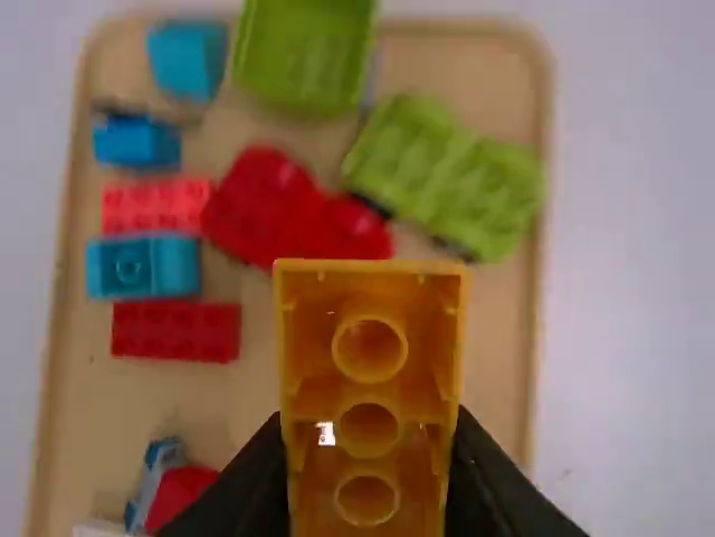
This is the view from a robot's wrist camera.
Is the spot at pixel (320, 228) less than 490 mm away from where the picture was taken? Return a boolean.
True
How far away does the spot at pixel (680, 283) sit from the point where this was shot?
The estimated depth of the spot at pixel (680, 283) from the camera is 227 mm.
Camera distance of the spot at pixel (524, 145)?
The picture puts the spot at pixel (524, 145) at a depth of 232 mm.
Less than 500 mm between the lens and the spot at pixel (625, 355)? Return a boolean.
True
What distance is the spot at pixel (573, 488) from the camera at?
Measured from the camera, the spot at pixel (573, 488) is 229 mm away.
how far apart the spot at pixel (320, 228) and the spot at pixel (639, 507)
In the real scene, the spot at pixel (320, 228) and the spot at pixel (639, 507) are separated by 220 mm, point to point.
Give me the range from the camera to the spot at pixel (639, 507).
Judging by eye, the spot at pixel (639, 507) is 226 mm from the camera.
